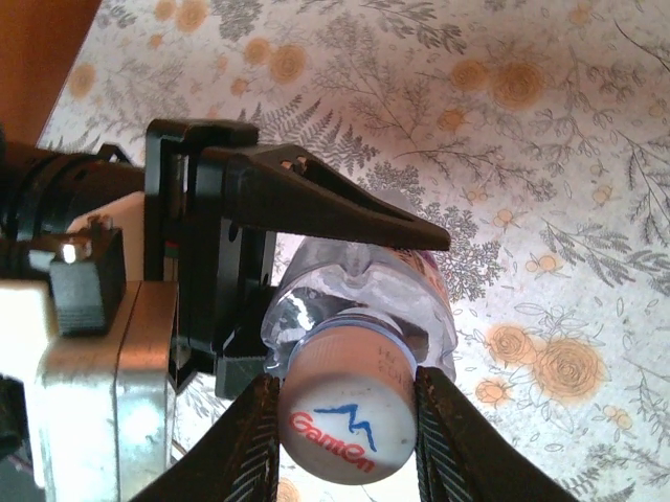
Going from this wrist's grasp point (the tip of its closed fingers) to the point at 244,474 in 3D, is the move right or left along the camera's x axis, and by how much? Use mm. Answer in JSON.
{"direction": "left", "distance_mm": 17}

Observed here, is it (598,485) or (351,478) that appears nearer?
(351,478)

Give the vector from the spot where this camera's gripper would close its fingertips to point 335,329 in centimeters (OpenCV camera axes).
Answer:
(-0.2, -1.4, 0.5)

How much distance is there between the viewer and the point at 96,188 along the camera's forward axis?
0.149 metres

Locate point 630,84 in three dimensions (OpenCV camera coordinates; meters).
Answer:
(0.215, -0.125, 0.295)

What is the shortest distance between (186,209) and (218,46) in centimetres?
37.6

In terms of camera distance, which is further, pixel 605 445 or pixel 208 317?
pixel 605 445

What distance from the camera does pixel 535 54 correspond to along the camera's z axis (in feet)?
1.048

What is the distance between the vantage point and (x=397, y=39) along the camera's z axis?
1.187 ft

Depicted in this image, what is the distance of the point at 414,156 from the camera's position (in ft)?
1.141

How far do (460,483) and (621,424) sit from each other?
0.964 ft

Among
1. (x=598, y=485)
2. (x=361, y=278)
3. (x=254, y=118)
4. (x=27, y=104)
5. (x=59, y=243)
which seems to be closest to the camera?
(x=59, y=243)

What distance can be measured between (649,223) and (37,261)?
0.346 m

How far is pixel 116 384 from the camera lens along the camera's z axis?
76 millimetres

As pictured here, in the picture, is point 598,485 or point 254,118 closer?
point 598,485

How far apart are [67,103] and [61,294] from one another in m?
0.563

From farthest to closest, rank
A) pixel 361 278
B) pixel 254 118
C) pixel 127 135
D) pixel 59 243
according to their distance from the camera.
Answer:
pixel 127 135 → pixel 254 118 → pixel 361 278 → pixel 59 243

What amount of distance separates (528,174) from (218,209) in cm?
26.8

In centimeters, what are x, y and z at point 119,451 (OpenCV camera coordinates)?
(-4.4, 4.0, 8.1)

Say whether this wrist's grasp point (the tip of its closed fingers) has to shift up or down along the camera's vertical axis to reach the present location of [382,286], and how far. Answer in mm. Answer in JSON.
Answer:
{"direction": "up", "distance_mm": 23}

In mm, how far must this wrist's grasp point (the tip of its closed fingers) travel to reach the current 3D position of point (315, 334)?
16

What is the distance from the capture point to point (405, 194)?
1.143 feet

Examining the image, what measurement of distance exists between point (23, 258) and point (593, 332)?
32.8cm

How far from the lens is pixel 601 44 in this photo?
0.304 meters

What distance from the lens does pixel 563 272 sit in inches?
11.80

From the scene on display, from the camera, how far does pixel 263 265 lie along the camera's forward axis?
179 mm

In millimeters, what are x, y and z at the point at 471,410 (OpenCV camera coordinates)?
(23, 27, 70)
